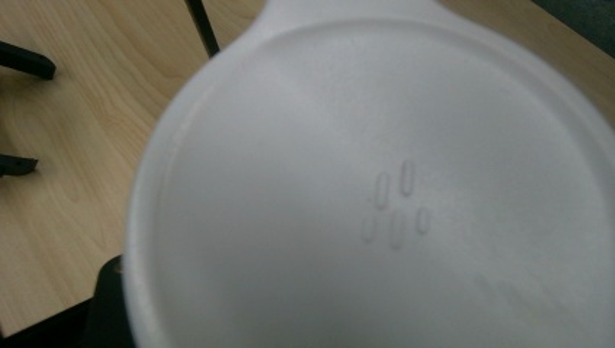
Input: Distance from camera to the spot at pixel x=128, y=44: does it exceed 180 millimeters? (Y/N)
Output: Y.
Input: What's the distance from my viewpoint to the spot at pixel x=119, y=118? In mm, please. No need to be exact. Just the number.
Output: 248
Input: Does the spot at pixel x=16, y=55 or the spot at pixel x=567, y=55 sit farther from the camera?
Output: spot at pixel x=567, y=55
Input: I'm wondering how far the spot at pixel x=128, y=44 is from the spot at pixel x=99, y=77. In mm, please. No need to be exact. Just the number.
Output: 39
